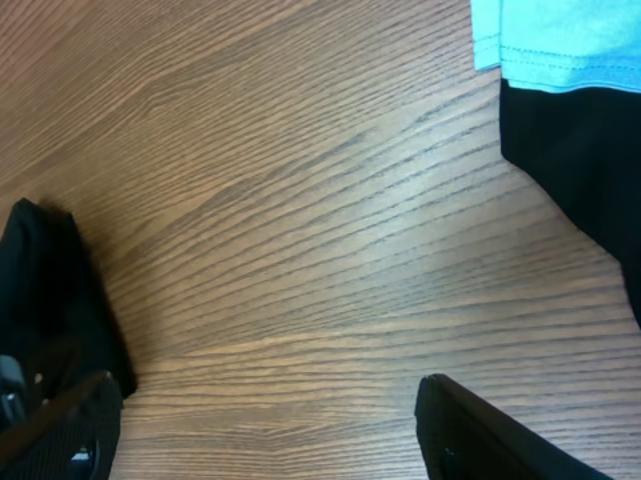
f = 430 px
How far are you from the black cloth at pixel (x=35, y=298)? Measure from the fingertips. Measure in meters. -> 0.359 meters
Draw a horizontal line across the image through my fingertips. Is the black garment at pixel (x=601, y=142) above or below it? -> Above
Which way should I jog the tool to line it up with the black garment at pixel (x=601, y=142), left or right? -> Right
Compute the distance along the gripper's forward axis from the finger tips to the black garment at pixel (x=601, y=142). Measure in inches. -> 5.3 inches
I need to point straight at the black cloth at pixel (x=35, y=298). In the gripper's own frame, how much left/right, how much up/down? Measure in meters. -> 0.210 meters to the left, 0.138 meters down
